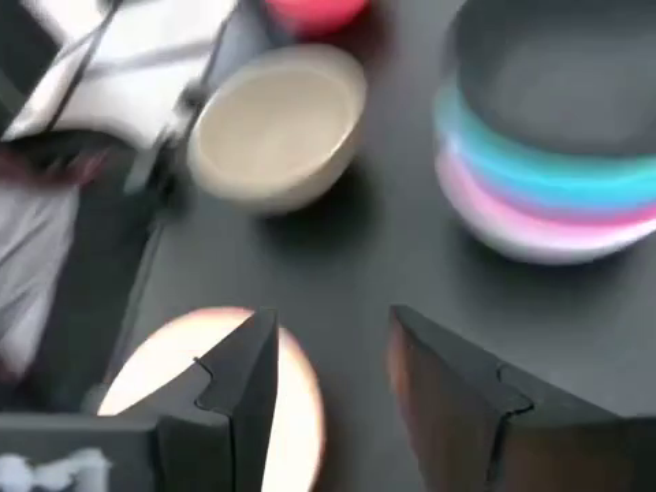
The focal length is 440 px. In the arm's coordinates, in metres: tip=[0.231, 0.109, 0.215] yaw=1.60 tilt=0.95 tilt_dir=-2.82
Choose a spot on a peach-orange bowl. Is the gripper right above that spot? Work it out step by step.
Peach-orange bowl: pixel (194, 332)
Spot straight below the gripper: (430, 438)
Error right in the picture: about -0.139 m
Error up in the picture: about 0.064 m
Picture right, in the arm's axes = (cos(yaw), sin(yaw)) = (cos(1.60), sin(1.60)) = (-0.029, 1.000)
Picture up, in the arm's axes = (-sin(yaw), cos(yaw)) = (-1.000, -0.029)
Move = error right * picture right + error up * picture up = -0.139 * (-0.029, 1.000) + 0.064 * (-1.000, -0.029) = (-0.060, -0.141) m
Target = tip + move = (0.231, 0.109) + (-0.060, -0.141) = (0.171, -0.032) m
Length of the move = sqrt((-0.060)^2 + (-0.141)^2) = 0.153 m
Lined up (within 0.02 m)? 0.153 >= 0.02, so no
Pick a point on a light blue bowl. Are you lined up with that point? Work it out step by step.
Light blue bowl: pixel (555, 179)
Spot straight below the gripper: (430, 438)
Error right in the picture: about 0.089 m
Error up in the picture: about 0.103 m
Picture right, in the arm's axes = (cos(yaw), sin(yaw)) = (cos(1.60), sin(1.60)) = (-0.029, 1.000)
Picture up, in the arm's axes = (-sin(yaw), cos(yaw)) = (-1.000, -0.029)
Move = error right * picture right + error up * picture up = 0.089 * (-0.029, 1.000) + 0.103 * (-1.000, -0.029) = (-0.106, 0.086) m
Target = tip + move = (0.231, 0.109) + (-0.106, 0.086) = (0.125, 0.195) m
Length of the move = sqrt((-0.106)^2 + 0.086^2) = 0.136 m
Lined up (within 0.02 m)? 0.136 >= 0.02, so no
